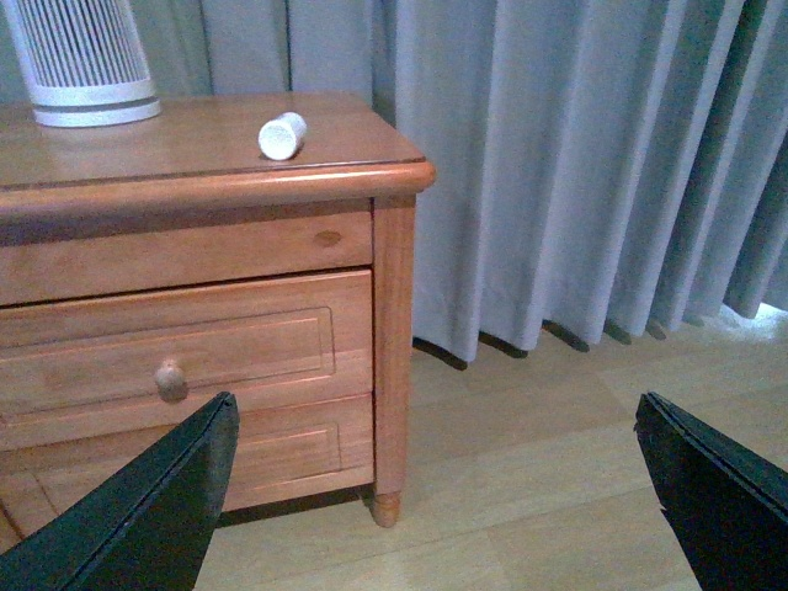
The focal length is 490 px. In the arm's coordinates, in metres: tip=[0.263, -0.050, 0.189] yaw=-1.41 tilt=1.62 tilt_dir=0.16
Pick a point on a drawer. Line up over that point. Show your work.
Drawer: pixel (186, 357)
Spot straight below the gripper: below the picture
Offset right in the picture ≈ -0.204 m
Offset up in the picture ≈ 0.295 m
Picture right, in the arm's axes = (cos(yaw), sin(yaw)) = (cos(-1.41), sin(-1.41)) = (0.160, -0.987)
Picture up, in the arm's axes = (-sin(yaw), cos(yaw)) = (0.987, 0.160)
Move = offset right × picture right + offset up × picture up = -0.204 × (0.160, -0.987) + 0.295 × (0.987, 0.160) = (0.259, 0.249) m
Target = tip + move = (0.263, -0.050) + (0.259, 0.249) = (0.522, 0.199) m
Length of the move = √(0.259² + 0.249²) = 0.359 m
Lined up before the move (within 0.02 m)? 0.359 ≥ 0.02, so no
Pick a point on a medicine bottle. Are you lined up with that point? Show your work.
Medicine bottle: pixel (282, 137)
Spot straight below the gripper: below the picture
Offset right in the picture ≈ -0.097 m
Offset up in the picture ≈ 0.328 m
Picture right, in the arm's axes = (cos(yaw), sin(yaw)) = (cos(-1.41), sin(-1.41)) = (0.160, -0.987)
Picture up, in the arm's axes = (-sin(yaw), cos(yaw)) = (0.987, 0.160)
Move = offset right × picture right + offset up × picture up = -0.097 × (0.160, -0.987) + 0.328 × (0.987, 0.160) = (0.308, 0.148) m
Target = tip + move = (0.263, -0.050) + (0.308, 0.148) = (0.571, 0.098) m
Length of the move = √(0.308² + 0.148²) = 0.342 m
Lined up (within 0.02 m)? 0.342 ≥ 0.02, so no
